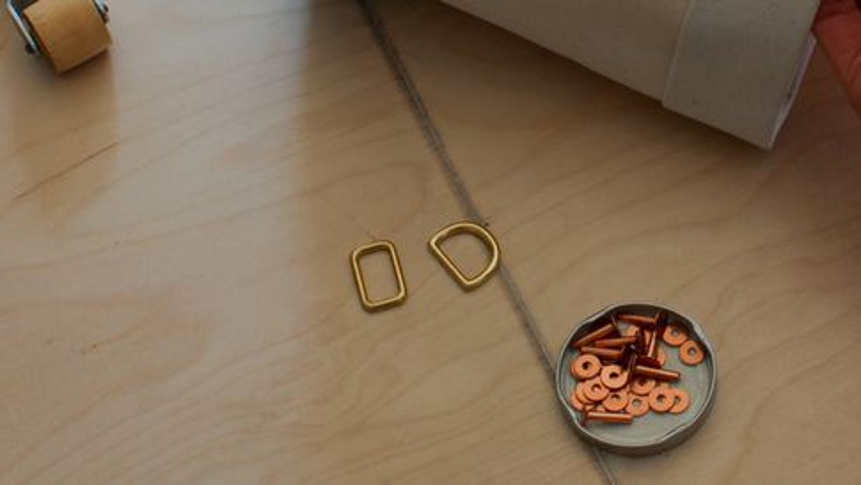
how far is the metal tin lid at 643,416 from the point at 173,176 in real life
In mm, please. -> 218 mm
Range to the point at 123,306 in mm? -> 849 mm
What depth would a depth sensor at the camera report for the metal tin lid at 643,416 in mm? -> 833 mm
From this vantage point, how far off is the point at 173,176 in mm? -> 880 mm
Let me know the depth of the point at 300,217. In mm, please. -> 872 mm
Depth reading at the point at 844,235 in mm? -> 876 mm
